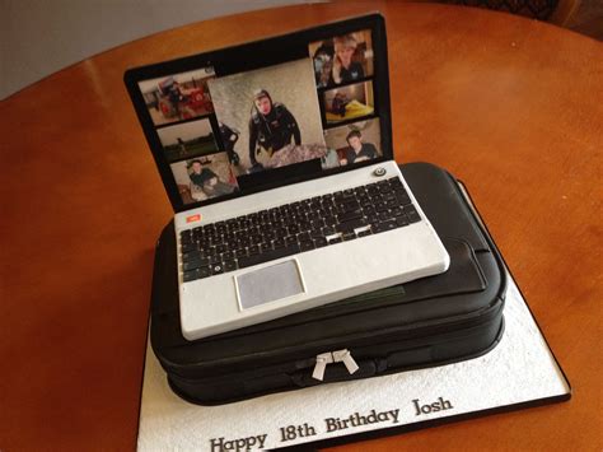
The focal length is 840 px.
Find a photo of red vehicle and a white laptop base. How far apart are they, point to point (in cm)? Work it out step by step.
Photo of red vehicle: pixel (178, 96), depth ≈ 93.4 cm
White laptop base: pixel (307, 265), depth ≈ 92.6 cm
Offset in the image plane ≈ 23.7 cm
Depth offset = 93.4 - 92.6 = 0.8 cm
Total distance = sqrt(offset in the image plane^2 + depth offset^2) = sqrt(23.7^2 + 0.8^2) = 23.7 cm
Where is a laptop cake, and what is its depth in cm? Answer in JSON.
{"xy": [283, 175], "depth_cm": 100.9}
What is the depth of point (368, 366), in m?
0.91
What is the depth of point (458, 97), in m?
1.23
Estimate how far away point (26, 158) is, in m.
1.27
